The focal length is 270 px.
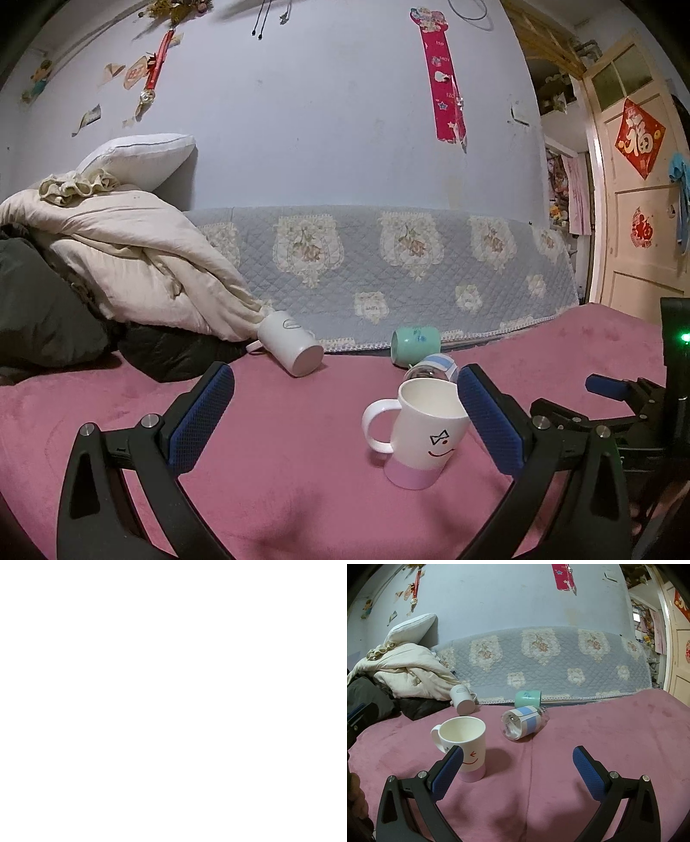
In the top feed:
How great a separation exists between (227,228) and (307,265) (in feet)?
0.87

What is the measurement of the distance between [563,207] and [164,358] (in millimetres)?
3671

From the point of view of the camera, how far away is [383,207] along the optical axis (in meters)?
0.75

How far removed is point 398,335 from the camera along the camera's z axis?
52.7cm

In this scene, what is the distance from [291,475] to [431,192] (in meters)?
0.85

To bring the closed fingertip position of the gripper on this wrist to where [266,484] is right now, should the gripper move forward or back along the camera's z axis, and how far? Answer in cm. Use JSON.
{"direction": "forward", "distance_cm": 7.6}

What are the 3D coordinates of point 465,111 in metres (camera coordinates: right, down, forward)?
(0.461, -0.666, 0.759)

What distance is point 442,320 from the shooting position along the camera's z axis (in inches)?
27.07

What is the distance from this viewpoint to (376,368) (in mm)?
512

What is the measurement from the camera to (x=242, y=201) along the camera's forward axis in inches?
30.26

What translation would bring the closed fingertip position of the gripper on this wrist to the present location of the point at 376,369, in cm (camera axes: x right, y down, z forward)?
(6.5, 12.9, 37.2)

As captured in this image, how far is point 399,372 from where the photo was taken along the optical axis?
0.50 meters

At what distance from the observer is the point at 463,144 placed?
0.79 meters

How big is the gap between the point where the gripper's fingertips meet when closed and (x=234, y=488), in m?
0.21

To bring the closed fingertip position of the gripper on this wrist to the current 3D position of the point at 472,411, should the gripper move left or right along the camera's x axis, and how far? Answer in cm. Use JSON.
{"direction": "right", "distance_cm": 5.3}

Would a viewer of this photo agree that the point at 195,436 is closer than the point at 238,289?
Yes

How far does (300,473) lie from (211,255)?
1.390 ft

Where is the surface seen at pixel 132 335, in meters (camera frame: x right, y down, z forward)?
(-0.365, 0.083, 0.346)

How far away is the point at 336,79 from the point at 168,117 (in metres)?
0.65

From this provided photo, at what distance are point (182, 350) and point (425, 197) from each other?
802 millimetres

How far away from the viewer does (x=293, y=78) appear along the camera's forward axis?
0.70 meters

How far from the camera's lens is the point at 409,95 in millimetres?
742

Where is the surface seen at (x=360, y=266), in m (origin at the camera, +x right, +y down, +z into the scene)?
(0.045, -0.058, 0.717)

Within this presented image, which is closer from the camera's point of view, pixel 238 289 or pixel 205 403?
pixel 205 403

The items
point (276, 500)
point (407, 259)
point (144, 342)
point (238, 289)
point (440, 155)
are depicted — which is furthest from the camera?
point (440, 155)

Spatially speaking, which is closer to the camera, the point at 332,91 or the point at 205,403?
the point at 205,403

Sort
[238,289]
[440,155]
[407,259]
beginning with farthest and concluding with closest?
[440,155] > [407,259] > [238,289]
